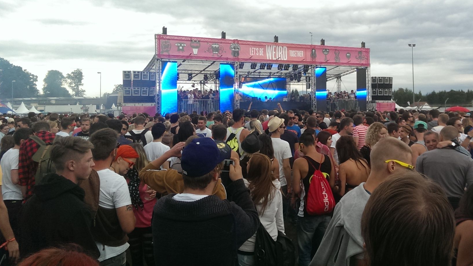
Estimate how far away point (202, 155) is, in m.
2.123
